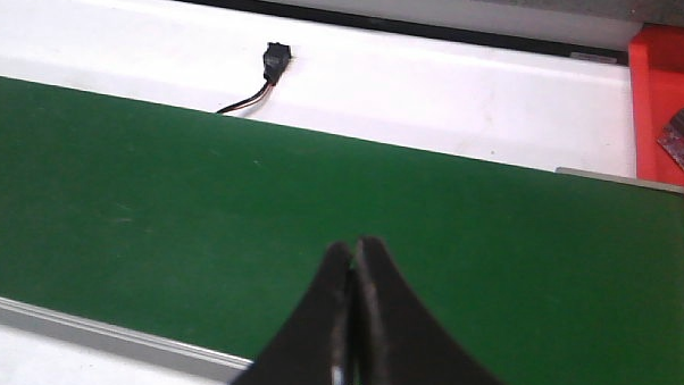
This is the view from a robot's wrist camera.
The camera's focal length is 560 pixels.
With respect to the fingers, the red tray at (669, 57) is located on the right.
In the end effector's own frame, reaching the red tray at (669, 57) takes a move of 255 mm to the right, 33 mm down and 356 mm forward.
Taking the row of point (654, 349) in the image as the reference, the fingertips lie above it.
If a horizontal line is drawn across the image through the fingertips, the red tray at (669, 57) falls above it.
